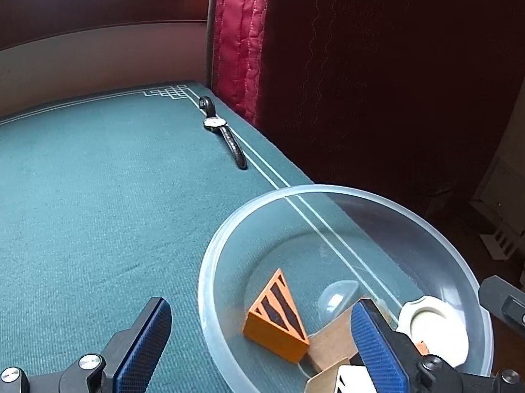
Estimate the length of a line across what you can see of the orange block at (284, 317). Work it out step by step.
Actual size ≈ 3.6 cm
Endpoints: (256, 298), (306, 333)
Size in pixels = √((306 − 256)² + (333 − 298)²) = 61 px
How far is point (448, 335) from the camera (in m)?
0.177
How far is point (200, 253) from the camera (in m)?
0.230
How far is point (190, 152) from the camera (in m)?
0.336
